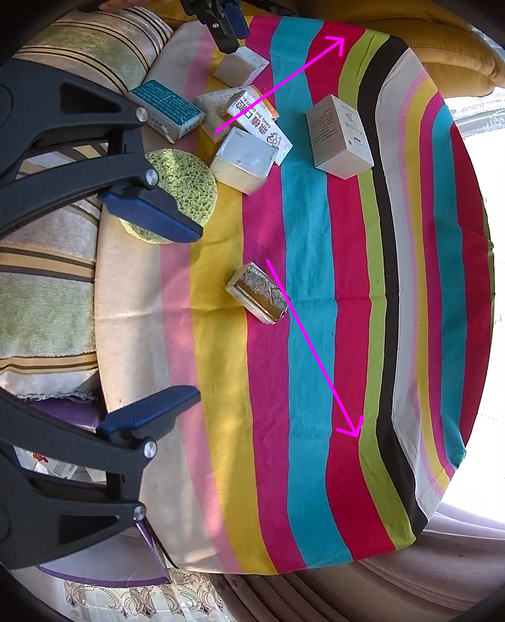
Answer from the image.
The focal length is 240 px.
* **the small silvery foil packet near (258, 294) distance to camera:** 17.7 cm
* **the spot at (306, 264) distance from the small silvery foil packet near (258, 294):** 7.7 cm
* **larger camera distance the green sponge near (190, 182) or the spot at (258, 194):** the spot at (258, 194)
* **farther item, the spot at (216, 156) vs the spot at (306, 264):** the spot at (306, 264)
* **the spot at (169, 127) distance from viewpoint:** 13.7 cm
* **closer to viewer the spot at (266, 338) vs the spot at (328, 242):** the spot at (266, 338)
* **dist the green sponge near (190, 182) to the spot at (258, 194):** 6.8 cm
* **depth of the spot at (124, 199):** 6.4 cm
